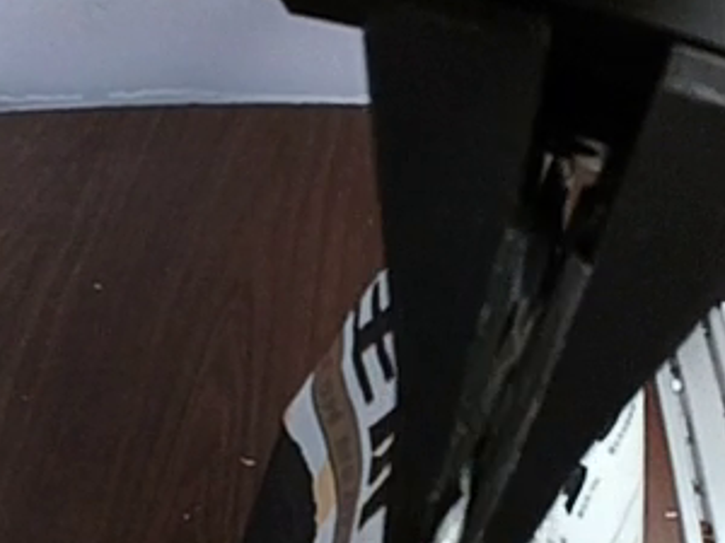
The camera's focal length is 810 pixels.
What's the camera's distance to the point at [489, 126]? 8 centimetres
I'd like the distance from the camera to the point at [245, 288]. 57 centimetres
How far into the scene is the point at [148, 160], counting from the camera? 69 centimetres
